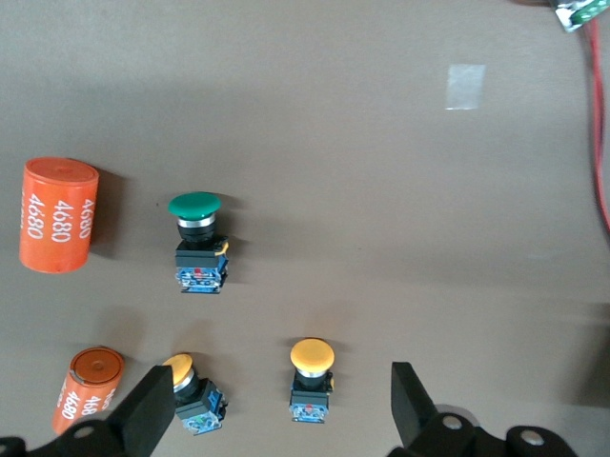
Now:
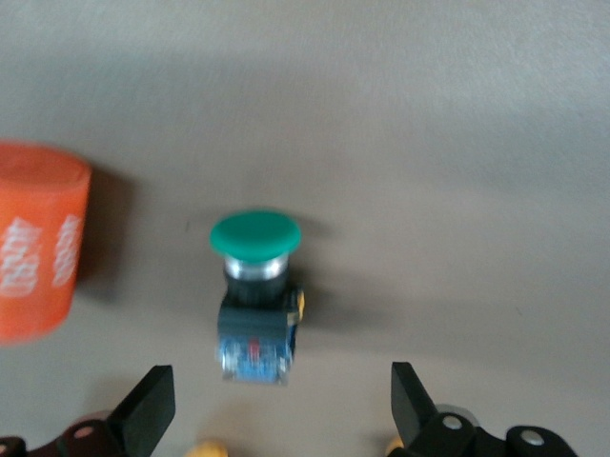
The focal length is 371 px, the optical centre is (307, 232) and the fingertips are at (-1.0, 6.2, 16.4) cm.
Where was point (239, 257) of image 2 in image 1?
[185, 216]
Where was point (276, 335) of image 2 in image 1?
[210, 264]
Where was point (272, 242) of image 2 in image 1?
[203, 207]
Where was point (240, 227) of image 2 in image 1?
[185, 199]
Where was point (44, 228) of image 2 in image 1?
[74, 207]
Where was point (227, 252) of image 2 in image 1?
[177, 214]
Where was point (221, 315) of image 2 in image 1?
[177, 253]
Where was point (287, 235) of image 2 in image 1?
[212, 203]
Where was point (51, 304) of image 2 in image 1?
[77, 251]
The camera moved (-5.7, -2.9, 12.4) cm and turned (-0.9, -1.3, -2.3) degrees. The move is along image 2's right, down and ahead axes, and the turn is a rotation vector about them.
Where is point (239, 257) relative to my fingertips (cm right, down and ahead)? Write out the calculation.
In image 1: (185, 216)
Lens distortion: small
Without the rotation = (185, 216) rotated by (0.9, 1.3, 2.3) degrees = (195, 206)
Disparity in y = 206 − 257 = -51 px
Pixels from centre = 206 − 232 = -26 px
Depth = (focal length × move down − pixels from centre × move ahead) / disparity = (371 × (-2.9) − (-26) × 12.4) / (-51) = (-1075.9 − (-322.4)) / (-51) = -753.5 / (-51) = 14.8 cm
Right of the camera = (x − centre x) × depth / focal length = (239 − 307) × 14.8 / 371 = -2.7 cm
Down from the camera = (y − centre y) × depth / focal length = (257 − 232) × 14.8 / 371 = 1.0 cm
From the fingertips = (right, down, depth) − fingertips = (-2.7, 1.0, 14.8) − (-1.0, 6.2, 16.4) = (-1.7, -5.2, -1.6) cm
Between the fingers? no
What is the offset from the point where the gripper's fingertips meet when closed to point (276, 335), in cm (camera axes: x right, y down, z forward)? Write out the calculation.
In image 1: (210, 264)
Lens distortion: small
Without the rotation = (210, 264) rotated by (0.9, 1.3, 2.3) degrees = (218, 254)
Disparity in y = 254 − 335 = -81 px
Pixels from centre = 254 − 232 = 22 px
Depth = (focal length × move down − pixels from centre × move ahead) / disparity = (371 × (-2.9) − 22 × 12.4) / (-81) = (-1075.9 − 272.8) / (-81) = -1348.7 / (-81) = 16.7 cm
Right of the camera = (x − centre x) × depth / focal length = (276 − 307) × 16.7 / 371 = -1.4 cm
Down from the camera = (y − centre y) × depth / focal length = (335 − 232) × 16.7 / 371 = 4.6 cm
From the fingertips = (right, down, depth) − fingertips = (-1.4, 4.6, 16.7) − (-1.0, 6.2, 16.4) = (-0.4, -1.6, 0.3) cm
Between the fingers? maybe
